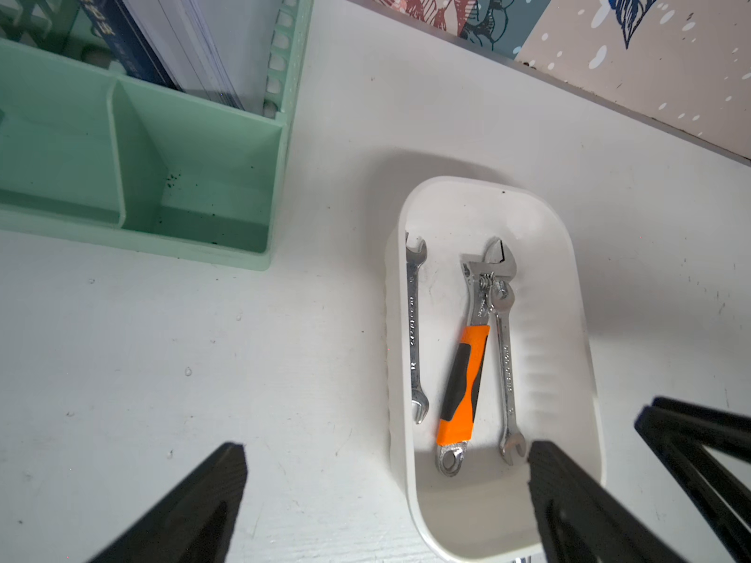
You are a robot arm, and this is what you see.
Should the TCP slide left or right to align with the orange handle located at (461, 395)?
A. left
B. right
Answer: B.
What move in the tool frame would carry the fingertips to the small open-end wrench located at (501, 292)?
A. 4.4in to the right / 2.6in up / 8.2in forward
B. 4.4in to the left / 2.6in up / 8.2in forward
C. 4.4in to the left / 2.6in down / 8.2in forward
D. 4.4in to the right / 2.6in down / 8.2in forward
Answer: D.
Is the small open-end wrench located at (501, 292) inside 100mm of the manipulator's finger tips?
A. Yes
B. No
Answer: B.
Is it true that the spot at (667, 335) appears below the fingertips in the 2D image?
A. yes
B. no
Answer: B.
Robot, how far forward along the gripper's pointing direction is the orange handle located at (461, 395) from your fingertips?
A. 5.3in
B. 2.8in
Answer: A.
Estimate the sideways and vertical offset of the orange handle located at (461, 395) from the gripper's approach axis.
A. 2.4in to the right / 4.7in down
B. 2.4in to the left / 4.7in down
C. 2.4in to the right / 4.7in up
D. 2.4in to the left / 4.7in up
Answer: A.
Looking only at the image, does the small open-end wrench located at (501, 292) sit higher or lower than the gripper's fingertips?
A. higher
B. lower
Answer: A.
